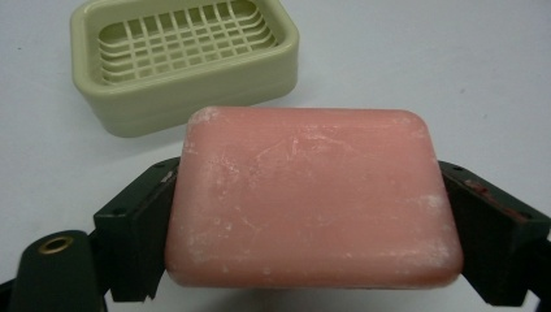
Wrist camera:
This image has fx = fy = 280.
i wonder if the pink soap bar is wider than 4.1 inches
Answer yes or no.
no

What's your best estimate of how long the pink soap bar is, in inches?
2.8 inches

